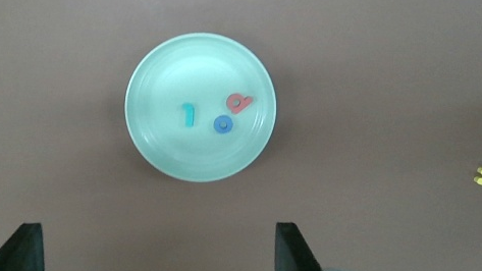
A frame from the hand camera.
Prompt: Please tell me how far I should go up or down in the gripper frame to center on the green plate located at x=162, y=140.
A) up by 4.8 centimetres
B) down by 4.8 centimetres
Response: B) down by 4.8 centimetres

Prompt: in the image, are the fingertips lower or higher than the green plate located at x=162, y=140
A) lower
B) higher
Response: A) lower

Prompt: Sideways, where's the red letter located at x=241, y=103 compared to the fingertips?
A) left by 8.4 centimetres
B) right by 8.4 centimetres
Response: B) right by 8.4 centimetres

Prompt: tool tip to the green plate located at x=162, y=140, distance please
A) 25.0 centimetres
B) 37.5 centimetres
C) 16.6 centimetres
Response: B) 37.5 centimetres

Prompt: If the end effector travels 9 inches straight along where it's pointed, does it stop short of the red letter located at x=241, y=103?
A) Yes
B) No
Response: A) Yes

